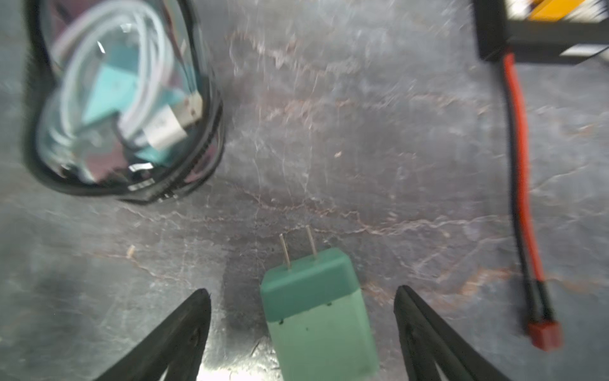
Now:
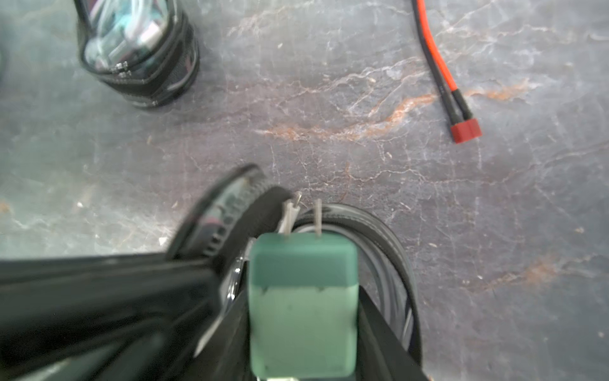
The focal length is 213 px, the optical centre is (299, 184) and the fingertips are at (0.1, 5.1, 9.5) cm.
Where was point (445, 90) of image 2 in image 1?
[530, 277]
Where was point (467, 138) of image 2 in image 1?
[548, 346]
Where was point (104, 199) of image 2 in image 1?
[43, 337]
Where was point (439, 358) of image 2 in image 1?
out of view
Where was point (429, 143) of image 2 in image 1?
[500, 332]
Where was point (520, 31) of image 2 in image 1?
[601, 214]
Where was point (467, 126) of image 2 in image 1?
[551, 333]
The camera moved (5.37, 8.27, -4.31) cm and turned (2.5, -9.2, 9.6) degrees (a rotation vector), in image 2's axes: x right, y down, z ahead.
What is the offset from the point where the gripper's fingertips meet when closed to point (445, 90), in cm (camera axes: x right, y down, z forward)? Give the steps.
Match in image 1: (530, 277)
Lens distortion: small
Without the rotation = (530, 277) rotated by (-2.5, 9.2, -9.6) degrees = (645, 258)
Parallax in x = 645 − 445 = 200 px
Pixels from centre = 645 − 299 = 346 px
Depth = (focal length × move right − pixels from centre × move ahead) ÷ parallax = (213 × 5.37 − 346 × (-4.31)) ÷ 200 = (1143.81 − (-1491.26)) ÷ 200 = 2635.07 ÷ 200 = 13.2 cm
Right of the camera ≈ 9.1 cm
Down from the camera ≈ -5.4 cm
From the fingertips = (right, down, depth) − fingertips = (9.1, -5.4, 13.2) − (0.1, 5.1, 9.5) = (9.0, -10.5, 3.7) cm
Would the fingertips close on that exact spot? no
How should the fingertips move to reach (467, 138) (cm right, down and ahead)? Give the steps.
Match in image 1: (548, 346)
Lens distortion: small
Without the rotation = (548, 346) rotated by (-2.5, 9.2, -9.6) degrees = (697, 347)
Parallax in x = 697 − 467 = 230 px
Pixels from centre = 697 − 299 = 398 px
Depth = (focal length × move right − pixels from centre × move ahead) ÷ parallax = (213 × 5.37 − 398 × (-4.31)) ÷ 230 = (1143.81 − (-1715.38)) ÷ 230 = 2859.19 ÷ 230 = 12.4 cm
Right of the camera ≈ 9.8 cm
Down from the camera ≈ -2.5 cm
From the fingertips = (right, down, depth) − fingertips = (9.8, -2.5, 12.4) − (0.1, 5.1, 9.5) = (9.7, -7.6, 2.9) cm
Would the fingertips close on that exact spot? no
